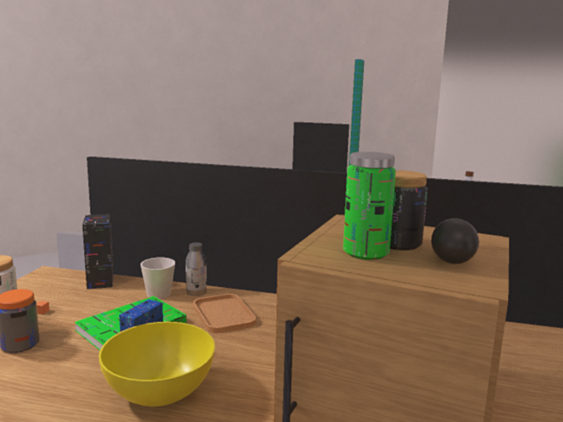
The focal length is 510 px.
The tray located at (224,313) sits 115.1 cm from the camera.
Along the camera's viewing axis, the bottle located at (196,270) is 122.4 cm out.
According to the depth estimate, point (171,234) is 158.0 cm from the camera.
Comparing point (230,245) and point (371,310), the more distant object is point (230,245).
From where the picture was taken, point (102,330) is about 102.8 cm away.
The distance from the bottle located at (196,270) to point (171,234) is 38.9 cm.
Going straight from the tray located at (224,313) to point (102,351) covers 34.9 cm.
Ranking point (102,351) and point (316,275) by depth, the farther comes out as point (102,351).
